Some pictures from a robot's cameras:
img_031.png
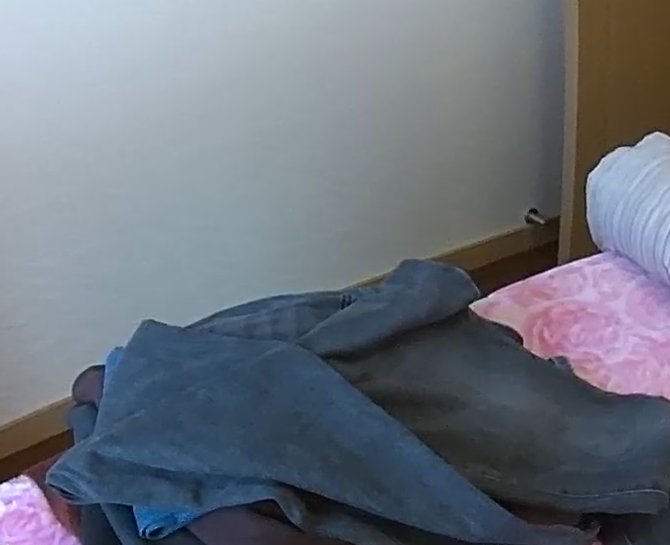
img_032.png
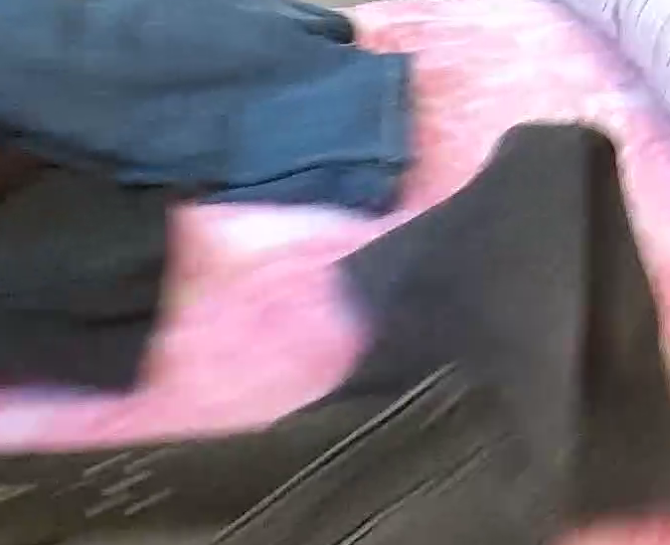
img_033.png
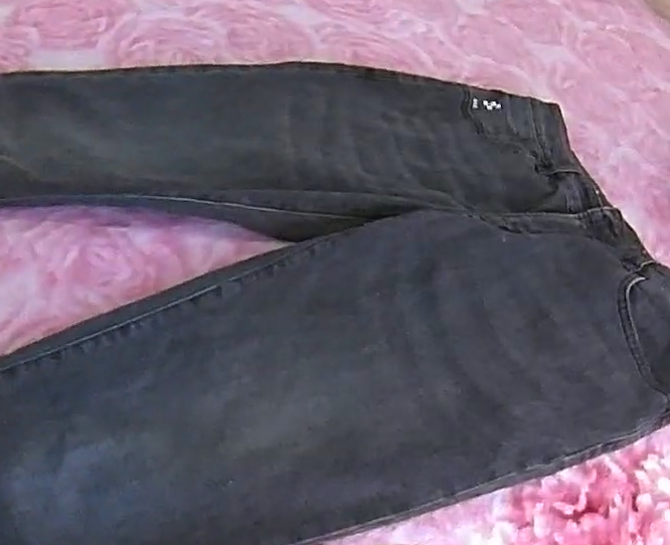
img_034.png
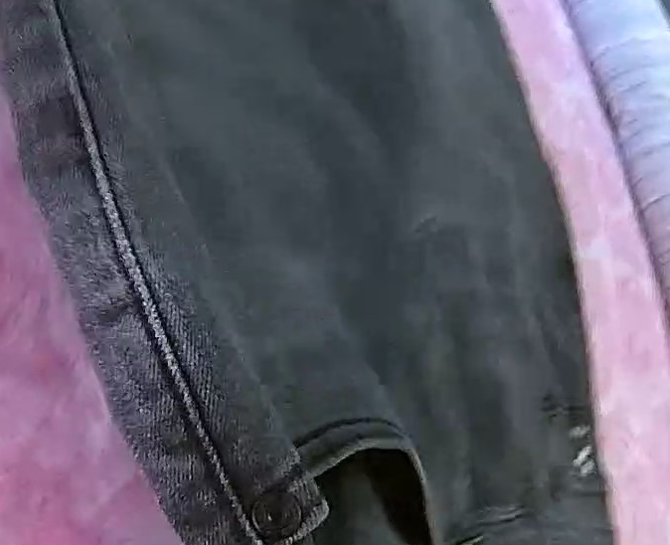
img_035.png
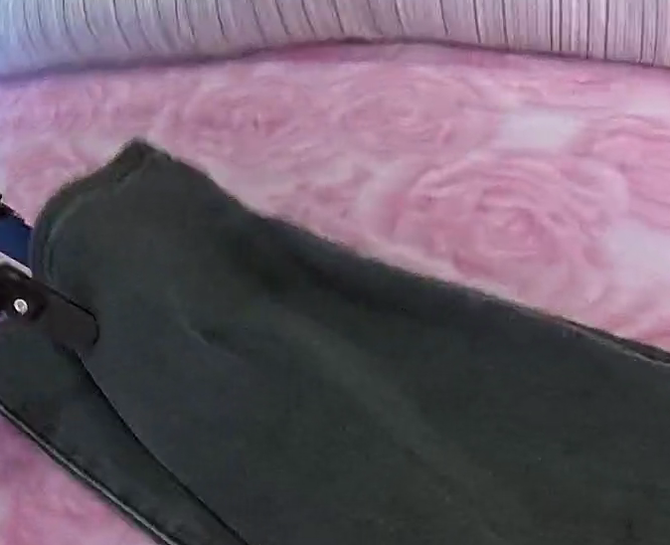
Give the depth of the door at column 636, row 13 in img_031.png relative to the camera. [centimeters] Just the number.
181
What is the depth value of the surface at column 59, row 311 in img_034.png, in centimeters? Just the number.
17
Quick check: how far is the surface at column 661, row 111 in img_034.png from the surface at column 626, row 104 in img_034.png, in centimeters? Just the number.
4
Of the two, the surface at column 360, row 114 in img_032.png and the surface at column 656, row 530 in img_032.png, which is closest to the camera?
surface at column 656, row 530 in img_032.png
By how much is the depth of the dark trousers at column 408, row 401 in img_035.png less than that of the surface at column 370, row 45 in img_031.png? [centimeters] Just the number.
143
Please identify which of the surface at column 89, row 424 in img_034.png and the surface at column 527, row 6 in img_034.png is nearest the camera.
surface at column 89, row 424 in img_034.png
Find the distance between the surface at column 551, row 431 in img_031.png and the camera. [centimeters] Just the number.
69
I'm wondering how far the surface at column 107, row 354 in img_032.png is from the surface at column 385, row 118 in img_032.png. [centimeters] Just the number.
25
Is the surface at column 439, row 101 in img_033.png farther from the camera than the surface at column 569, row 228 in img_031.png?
Nope.
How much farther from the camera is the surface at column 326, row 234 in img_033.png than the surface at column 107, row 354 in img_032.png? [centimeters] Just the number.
26
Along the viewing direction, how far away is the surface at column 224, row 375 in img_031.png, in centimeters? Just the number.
63
